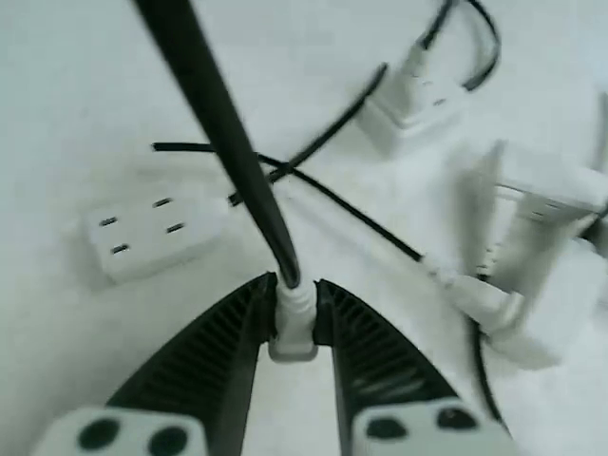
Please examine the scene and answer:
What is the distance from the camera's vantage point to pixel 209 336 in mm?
102

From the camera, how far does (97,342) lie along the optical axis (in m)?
0.174

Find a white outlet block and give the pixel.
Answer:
[152,233]

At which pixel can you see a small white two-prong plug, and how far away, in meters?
(291, 332), 0.123 meters

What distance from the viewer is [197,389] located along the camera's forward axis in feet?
0.281

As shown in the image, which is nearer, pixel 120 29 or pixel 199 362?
pixel 199 362

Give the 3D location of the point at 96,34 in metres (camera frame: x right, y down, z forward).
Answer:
(-0.118, -0.109, 0.253)

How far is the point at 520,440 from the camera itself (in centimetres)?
17.0

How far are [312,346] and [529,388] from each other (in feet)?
0.361

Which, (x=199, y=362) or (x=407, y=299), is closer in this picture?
(x=199, y=362)

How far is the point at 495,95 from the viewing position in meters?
0.252

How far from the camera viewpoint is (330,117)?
235mm

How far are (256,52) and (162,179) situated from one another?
9.8 centimetres

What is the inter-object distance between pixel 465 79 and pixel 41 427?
0.881 feet

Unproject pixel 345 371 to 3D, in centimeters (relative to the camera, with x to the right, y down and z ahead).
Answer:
(1.0, 3.2, 9.1)

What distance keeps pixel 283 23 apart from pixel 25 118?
15.4 centimetres

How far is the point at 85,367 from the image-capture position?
0.555 ft

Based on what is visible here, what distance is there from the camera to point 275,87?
24.3 cm

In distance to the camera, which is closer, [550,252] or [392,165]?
[550,252]
